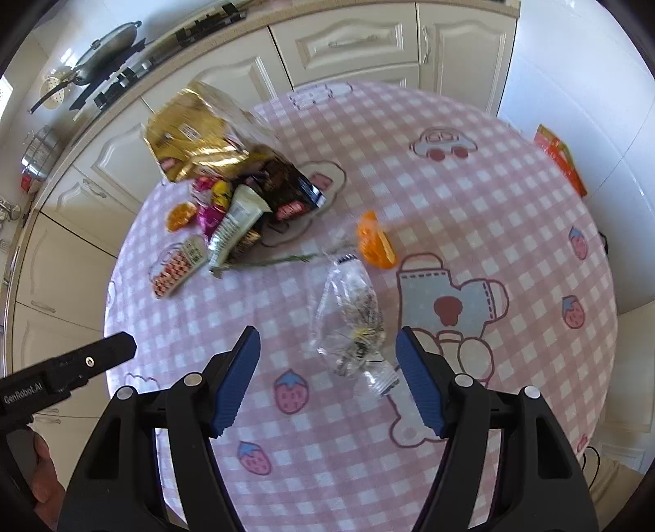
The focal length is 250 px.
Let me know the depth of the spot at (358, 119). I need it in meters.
0.240
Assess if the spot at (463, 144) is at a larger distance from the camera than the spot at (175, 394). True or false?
True.
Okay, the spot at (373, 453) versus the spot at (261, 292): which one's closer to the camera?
spot at (373, 453)
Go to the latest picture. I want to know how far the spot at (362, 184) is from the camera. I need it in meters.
0.208
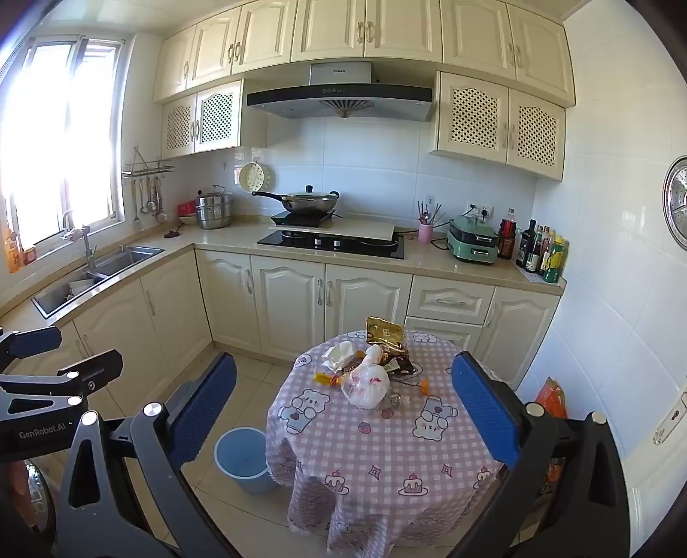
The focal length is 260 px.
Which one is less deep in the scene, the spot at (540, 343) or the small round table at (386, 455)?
small round table at (386, 455)
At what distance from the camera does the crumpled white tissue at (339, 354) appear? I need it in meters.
0.660
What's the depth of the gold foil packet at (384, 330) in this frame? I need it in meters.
0.700
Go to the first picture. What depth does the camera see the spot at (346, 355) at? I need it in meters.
0.163
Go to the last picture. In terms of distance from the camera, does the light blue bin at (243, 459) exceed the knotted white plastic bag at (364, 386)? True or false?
True.
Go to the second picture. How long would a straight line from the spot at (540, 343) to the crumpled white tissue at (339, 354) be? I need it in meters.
1.206
